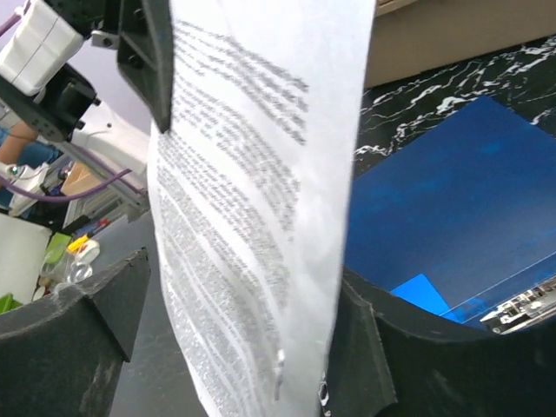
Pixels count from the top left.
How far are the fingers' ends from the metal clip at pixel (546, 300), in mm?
Around 397 mm.

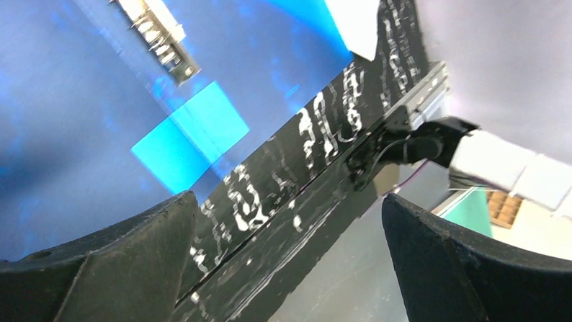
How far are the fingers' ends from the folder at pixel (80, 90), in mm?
Around 226 mm.

